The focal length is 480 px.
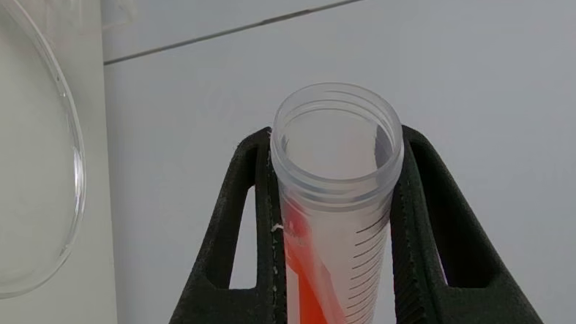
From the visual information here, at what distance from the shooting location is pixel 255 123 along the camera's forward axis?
0.407 m

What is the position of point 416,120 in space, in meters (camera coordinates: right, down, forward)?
(0.103, -0.034, 0.384)

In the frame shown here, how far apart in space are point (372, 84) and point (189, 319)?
0.348 metres

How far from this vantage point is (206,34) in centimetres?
44.5

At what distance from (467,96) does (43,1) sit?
31.5 cm

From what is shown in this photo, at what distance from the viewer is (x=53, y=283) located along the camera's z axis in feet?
0.927

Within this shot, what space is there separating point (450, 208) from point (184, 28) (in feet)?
1.315

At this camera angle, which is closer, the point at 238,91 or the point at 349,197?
the point at 349,197

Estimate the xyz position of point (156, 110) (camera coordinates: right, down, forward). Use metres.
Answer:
(-0.118, -0.046, 0.427)

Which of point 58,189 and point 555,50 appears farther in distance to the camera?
point 555,50

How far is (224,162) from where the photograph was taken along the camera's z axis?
40.1 cm

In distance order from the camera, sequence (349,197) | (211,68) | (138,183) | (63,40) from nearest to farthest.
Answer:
(349,197)
(63,40)
(138,183)
(211,68)

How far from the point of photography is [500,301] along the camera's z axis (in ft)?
0.248

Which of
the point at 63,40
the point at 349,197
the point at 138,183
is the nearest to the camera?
the point at 349,197

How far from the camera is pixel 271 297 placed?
0.082m

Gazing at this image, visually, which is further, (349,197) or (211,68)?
(211,68)

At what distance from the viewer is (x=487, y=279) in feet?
0.269

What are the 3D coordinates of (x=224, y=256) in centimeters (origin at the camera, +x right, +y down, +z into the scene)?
(-1.2, 1.8, 9.1)

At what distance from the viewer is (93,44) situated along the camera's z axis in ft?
1.398

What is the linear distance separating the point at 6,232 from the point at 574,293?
0.359 m

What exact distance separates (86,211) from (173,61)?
16.7 cm

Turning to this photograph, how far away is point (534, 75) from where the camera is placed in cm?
37.9

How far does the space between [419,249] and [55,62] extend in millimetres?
333
